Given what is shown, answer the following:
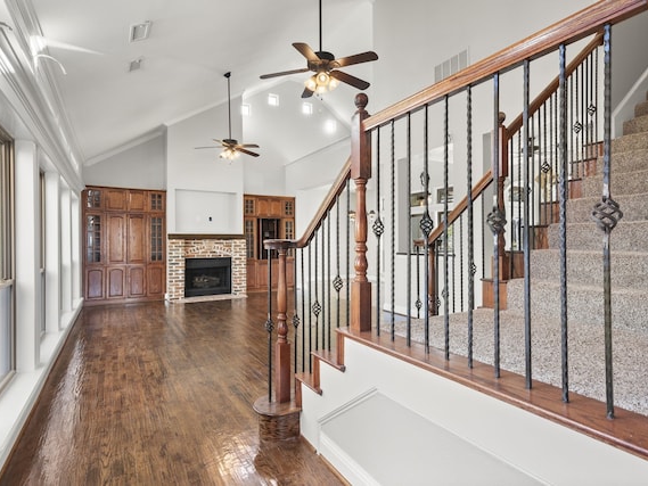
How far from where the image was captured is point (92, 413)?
8.98 feet

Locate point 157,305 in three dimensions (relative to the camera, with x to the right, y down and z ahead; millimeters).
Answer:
(-3383, 1276, 7683)

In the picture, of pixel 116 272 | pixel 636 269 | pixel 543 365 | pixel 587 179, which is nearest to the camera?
pixel 543 365

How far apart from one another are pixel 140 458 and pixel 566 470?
2.16 meters

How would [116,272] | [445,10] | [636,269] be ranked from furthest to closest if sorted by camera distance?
[116,272]
[445,10]
[636,269]

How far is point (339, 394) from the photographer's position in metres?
1.93

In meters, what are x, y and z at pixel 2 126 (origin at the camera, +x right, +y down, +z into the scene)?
(-2.31, -0.83, 2.71)

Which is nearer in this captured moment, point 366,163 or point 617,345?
point 617,345

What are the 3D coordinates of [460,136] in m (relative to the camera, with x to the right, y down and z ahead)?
(1.74, -1.36, 4.84)

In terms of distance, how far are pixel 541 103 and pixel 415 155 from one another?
2.78m

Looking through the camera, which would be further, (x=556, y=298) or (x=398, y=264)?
(x=398, y=264)

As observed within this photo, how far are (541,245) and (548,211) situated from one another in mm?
699

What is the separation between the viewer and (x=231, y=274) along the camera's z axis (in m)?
8.83

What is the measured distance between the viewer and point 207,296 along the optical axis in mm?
8574

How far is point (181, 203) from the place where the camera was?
8571 mm

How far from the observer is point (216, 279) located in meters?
8.85

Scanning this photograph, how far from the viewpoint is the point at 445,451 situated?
1.35 meters

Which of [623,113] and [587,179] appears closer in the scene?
[587,179]

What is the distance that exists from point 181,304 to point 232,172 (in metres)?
3.24

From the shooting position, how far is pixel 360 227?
188 centimetres

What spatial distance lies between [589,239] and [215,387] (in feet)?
9.65

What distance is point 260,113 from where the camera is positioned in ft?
31.9

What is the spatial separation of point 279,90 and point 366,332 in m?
9.05
